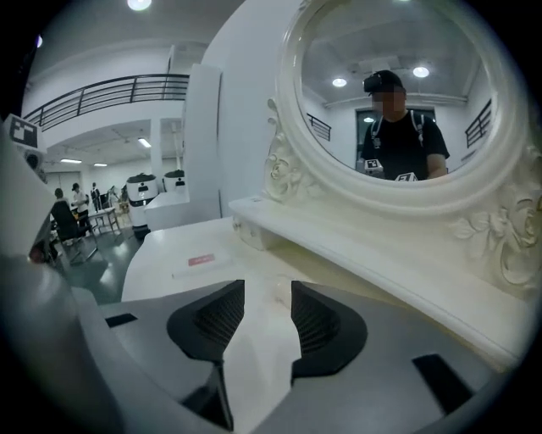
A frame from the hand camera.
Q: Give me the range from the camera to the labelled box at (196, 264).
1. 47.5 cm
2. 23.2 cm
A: 2
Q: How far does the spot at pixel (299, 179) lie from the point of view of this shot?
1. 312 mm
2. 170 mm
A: 1
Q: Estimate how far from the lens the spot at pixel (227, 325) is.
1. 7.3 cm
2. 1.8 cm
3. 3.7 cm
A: 1
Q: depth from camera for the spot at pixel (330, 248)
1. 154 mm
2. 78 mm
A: 1
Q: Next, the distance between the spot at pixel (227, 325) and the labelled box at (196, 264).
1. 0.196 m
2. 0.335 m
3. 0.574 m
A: 1
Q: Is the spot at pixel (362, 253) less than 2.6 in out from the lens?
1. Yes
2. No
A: 2
